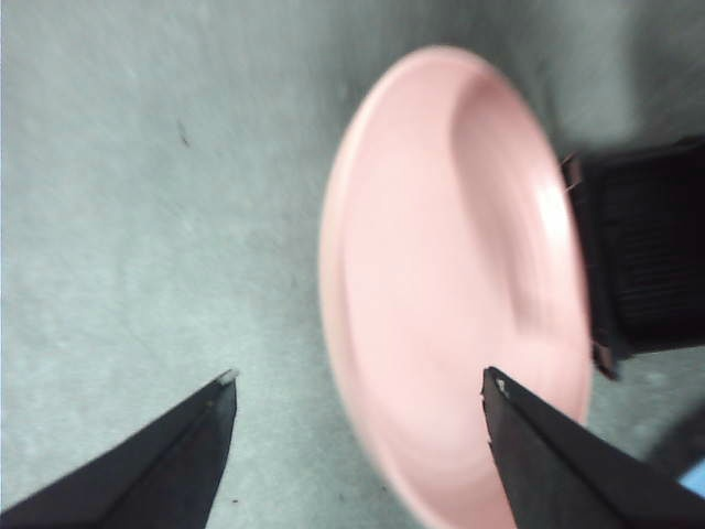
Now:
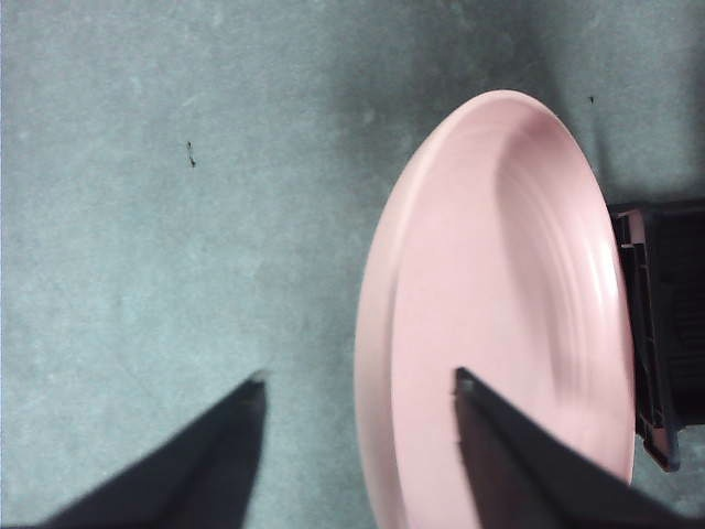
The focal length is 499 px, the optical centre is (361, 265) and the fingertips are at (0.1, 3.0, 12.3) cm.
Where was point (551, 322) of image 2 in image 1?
[510, 266]
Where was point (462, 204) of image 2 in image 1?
[419, 153]
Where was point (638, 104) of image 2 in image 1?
[582, 69]
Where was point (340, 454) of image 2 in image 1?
[330, 399]
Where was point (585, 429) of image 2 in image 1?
[545, 358]
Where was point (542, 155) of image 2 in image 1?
[491, 113]
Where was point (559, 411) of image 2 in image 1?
[519, 342]
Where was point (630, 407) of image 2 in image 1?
[585, 337]
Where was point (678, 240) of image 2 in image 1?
[621, 188]
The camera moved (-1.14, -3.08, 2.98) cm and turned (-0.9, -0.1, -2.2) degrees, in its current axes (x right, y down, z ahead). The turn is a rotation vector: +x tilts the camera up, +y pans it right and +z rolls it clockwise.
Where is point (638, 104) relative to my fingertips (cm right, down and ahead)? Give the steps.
Match in image 1: (582, 69)
Lens distortion: small
Without the rotation = (582, 69) rotated by (0.9, 0.1, 2.2) degrees = (592, 68)
Parallax in x = 592 - 638 = -46 px
Pixels from centre = 592 - 361 = 231 px
Depth = (focal length * move right - pixels from centre * move ahead) / parallax = (499 * (-1.14) - 231 * 2.98) / (-46) = (-568.86 - 688.38) / (-46) = -1257.24 / (-46) = 27.3 cm
Right of the camera = (x - centre x) * depth / focal length = (638 - 361) * 27.3 / 499 = 15.2 cm
Down from the camera = (y - centre y) * depth / focal length = (104 - 265) * 27.3 / 499 = -8.8 cm
Offset = (right, down, depth) - fingertips = (15.2, -8.8, 27.3) - (0.1, 3.0, 12.3) = (15.1, -11.8, 15.0) cm
Between the fingers? no
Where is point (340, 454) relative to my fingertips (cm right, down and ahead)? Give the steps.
Match in image 1: (330, 399)
Lens distortion: small
Without the rotation = (330, 399) rotated by (0.9, 0.1, 2.2) degrees = (326, 389)
Parallax in y = 389 - 454 = -65 px
Pixels from centre = 389 - 265 = 124 px
Depth = (focal length * move down - pixels from centre * move ahead) / parallax = (499 * (-3.08) - 124 * 2.98) / (-65) = (-1536.92 - 369.52) / (-65) = -1906.44 / (-65) = 29.3 cm
Right of the camera = (x - centre x) * depth / focal length = (340 - 361) * 29.3 / 499 = -1.2 cm
Down from the camera = (y - centre y) * depth / focal length = (454 - 265) * 29.3 / 499 = 11.1 cm
Offset = (right, down, depth) - fingertips = (-1.2, 11.1, 29.3) - (0.1, 3.0, 12.3) = (-1.3, 8.1, 17.0) cm
Between the fingers? no
